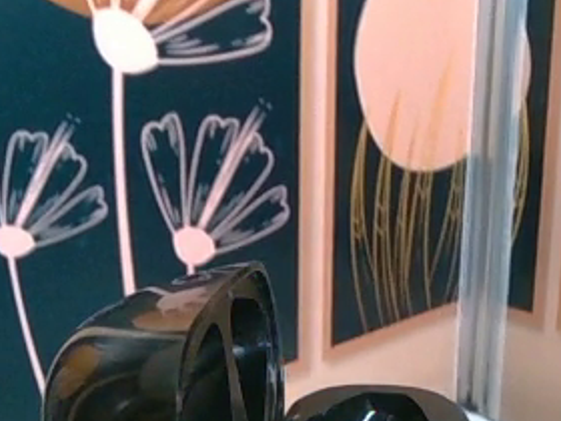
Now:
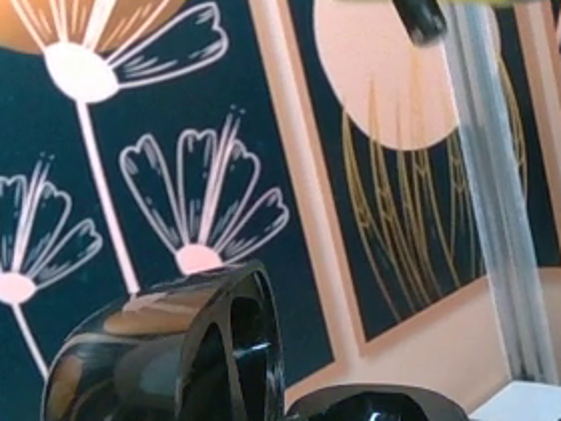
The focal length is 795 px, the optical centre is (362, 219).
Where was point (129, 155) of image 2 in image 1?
[151, 130]
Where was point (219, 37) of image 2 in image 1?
[264, 28]
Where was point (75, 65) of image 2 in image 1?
[120, 33]
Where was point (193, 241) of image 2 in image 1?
[193, 224]
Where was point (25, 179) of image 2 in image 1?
[46, 137]
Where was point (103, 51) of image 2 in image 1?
[150, 23]
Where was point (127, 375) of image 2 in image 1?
on the gripper
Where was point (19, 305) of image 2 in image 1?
[14, 259]
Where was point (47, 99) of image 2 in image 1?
[86, 61]
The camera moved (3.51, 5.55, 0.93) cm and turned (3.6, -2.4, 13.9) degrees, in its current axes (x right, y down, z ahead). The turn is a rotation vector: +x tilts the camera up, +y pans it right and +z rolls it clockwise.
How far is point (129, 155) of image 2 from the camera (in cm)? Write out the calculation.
In image 1: (151, 130)
Lens distortion: small
With the camera's turn undone = (151, 130) rotated by (-3.6, 2.4, -13.9) degrees = (178, 229)
Parallax in y = 229 - 155 = 74 px
Pixels from centre = 229 - 219 = 10 px
Depth = (focal length * move down - pixels from centre * move ahead) / parallax = (795 * 5.55 - 10 * 0.93) / 74 = (4412.25 - 9.3) / 74 = 4402.95 / 74 = 59.5 cm
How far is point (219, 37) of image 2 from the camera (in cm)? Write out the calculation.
In image 1: (264, 28)
Lens distortion: small
With the camera's turn undone = (264, 28) rotated by (-3.6, 2.4, -13.9) degrees = (262, 105)
Parallax in y = 105 - 37 = 68 px
Pixels from centre = 105 - 219 = -114 px
Depth = (focal length * move down - pixels from centre * move ahead) / parallax = (795 * 5.55 - (-114) * 0.93) / 68 = (4412.25 - (-106.02)) / 68 = 4518.27 / 68 = 66.4 cm
